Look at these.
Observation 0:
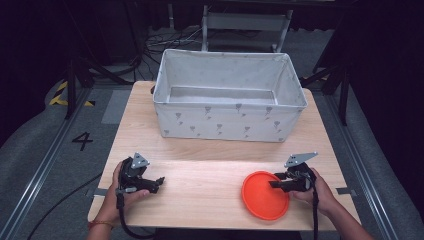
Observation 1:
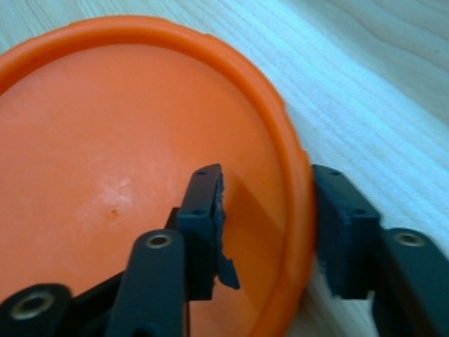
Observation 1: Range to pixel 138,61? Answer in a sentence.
The depth is 5.1 in.
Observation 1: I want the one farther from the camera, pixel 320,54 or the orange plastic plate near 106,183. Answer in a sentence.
Pixel 320,54 is deeper.
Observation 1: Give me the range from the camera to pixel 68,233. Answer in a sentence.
I'd estimate 4.1 in.
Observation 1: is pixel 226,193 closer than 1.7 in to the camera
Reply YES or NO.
NO.
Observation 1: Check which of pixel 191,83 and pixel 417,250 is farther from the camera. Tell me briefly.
Looks like pixel 191,83.
